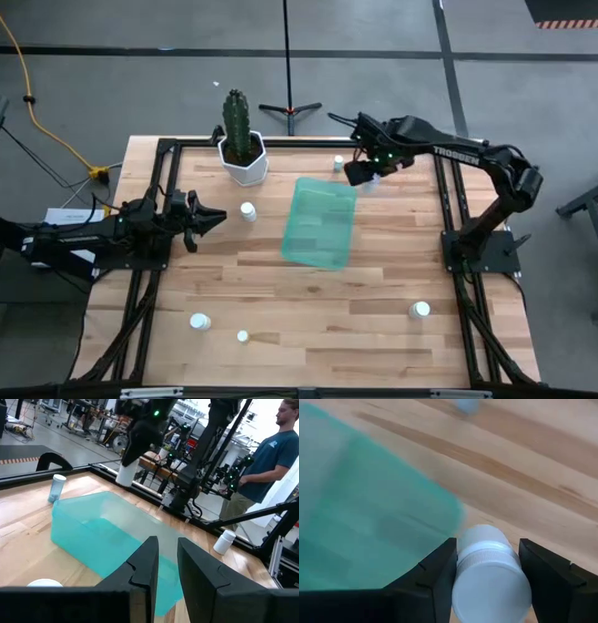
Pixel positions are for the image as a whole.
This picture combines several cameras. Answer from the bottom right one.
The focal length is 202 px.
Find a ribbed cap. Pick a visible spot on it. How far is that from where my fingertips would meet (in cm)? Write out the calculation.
Where the fingertips would meet: pixel (491, 545), depth ≈ 10.9 cm
Ribbed cap: pixel (484, 560), depth ≈ 8.1 cm
Forward = object depth - fingertip depth = 8.1 - 10.9 = -2.8 cm
Right of the fingertips ≈ -0.5 cm
Down from the fingertips ≈ 0.1 cm
Distance = √(forward² + right² + down²) = √((-2.8)² + (-0.5)² + 0.1²) = 2.8 cm
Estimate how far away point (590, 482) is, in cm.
22.7
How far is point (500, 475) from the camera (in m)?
0.237
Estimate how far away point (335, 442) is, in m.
0.253
